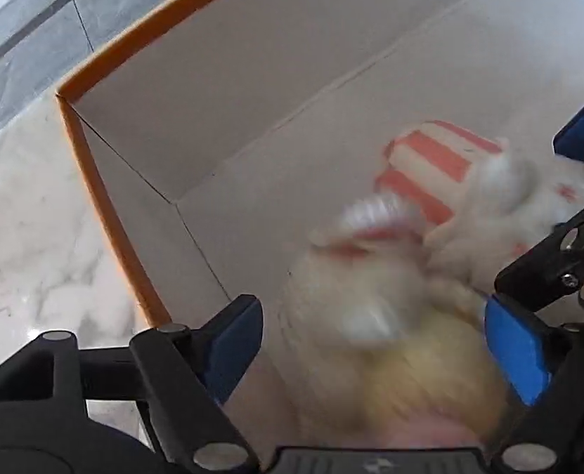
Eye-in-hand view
The z-distance from the camera to the surface at <239, 123> is 29.0 cm.
In this image, the depth of the surface at <20, 365> is roughly 8.5 cm.
The estimated depth of the surface at <144, 45> from the camera is 21.8 cm.
